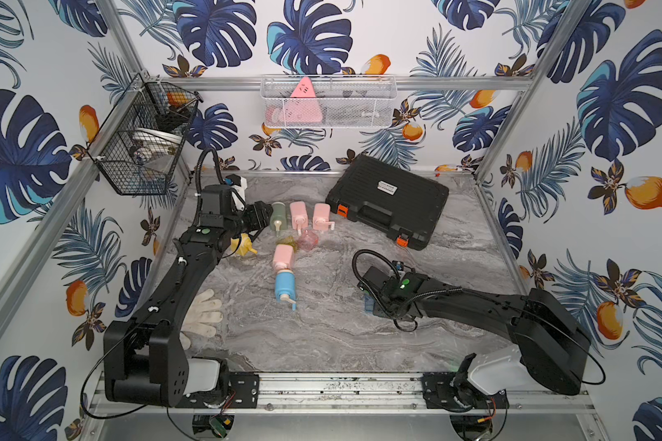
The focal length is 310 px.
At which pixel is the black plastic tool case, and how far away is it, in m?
(417, 206), 1.049 m
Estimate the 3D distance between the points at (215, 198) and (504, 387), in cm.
66.9
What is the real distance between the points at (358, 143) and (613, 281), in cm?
81.2
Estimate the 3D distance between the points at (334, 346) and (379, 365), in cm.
12.6
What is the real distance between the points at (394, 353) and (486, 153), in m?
0.832
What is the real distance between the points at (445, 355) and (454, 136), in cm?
76.2
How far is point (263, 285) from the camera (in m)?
0.942
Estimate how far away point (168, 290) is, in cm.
48.0
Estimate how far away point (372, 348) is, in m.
0.831
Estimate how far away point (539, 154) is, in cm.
93.7
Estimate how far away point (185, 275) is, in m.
0.511
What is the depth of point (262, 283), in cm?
94.8
